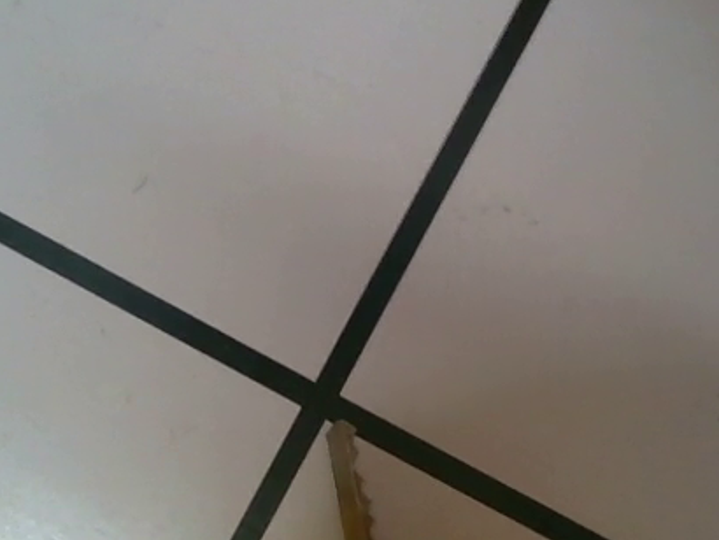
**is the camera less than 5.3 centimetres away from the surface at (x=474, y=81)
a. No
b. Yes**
a

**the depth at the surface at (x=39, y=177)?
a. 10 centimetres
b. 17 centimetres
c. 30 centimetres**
a

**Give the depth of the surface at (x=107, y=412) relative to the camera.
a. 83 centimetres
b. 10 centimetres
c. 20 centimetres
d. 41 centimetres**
b

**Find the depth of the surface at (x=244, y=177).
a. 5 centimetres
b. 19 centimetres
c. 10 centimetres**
c

